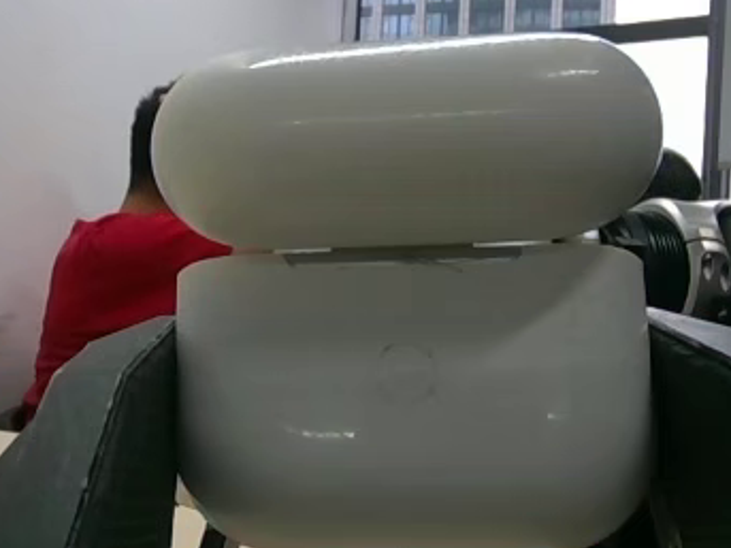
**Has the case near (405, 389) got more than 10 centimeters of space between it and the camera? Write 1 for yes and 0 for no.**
0

